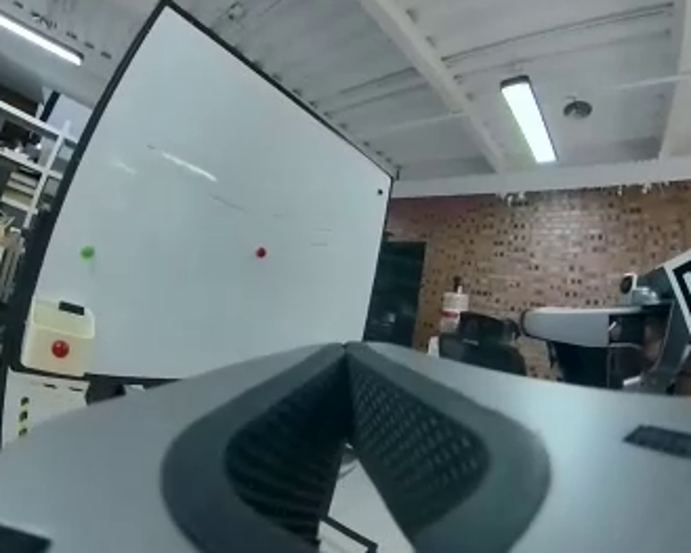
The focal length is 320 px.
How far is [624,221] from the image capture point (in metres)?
2.718

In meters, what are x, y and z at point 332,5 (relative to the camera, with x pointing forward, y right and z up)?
(1.762, -0.098, 1.966)

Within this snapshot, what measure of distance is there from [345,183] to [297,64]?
2146mm

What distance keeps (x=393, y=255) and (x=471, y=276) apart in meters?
1.044

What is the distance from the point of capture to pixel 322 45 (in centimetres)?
224.0

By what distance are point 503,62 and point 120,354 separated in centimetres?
297.2

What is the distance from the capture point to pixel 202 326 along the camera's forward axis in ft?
2.889

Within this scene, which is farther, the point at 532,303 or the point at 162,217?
the point at 532,303

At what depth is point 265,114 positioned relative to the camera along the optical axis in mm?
907

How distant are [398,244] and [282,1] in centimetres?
261.6

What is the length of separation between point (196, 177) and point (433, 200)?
12.586ft

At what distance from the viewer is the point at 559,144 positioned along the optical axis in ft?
10.063

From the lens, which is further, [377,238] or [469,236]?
[469,236]

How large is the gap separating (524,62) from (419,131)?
1626 mm

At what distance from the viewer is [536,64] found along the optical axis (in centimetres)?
195.0

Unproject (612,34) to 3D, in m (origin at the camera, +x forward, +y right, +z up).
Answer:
(1.415, 1.978, 1.571)

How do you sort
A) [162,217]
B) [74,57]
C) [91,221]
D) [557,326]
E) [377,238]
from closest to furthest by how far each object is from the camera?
[557,326] < [91,221] < [162,217] < [377,238] < [74,57]

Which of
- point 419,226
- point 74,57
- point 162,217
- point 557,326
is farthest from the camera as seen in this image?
point 419,226

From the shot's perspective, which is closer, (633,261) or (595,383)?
(595,383)

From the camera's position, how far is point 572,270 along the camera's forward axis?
3047mm

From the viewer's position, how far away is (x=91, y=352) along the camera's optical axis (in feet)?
2.135

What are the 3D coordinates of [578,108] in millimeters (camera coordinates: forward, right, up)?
(1844, 1806, 1157)

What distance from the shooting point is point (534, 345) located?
3180 mm
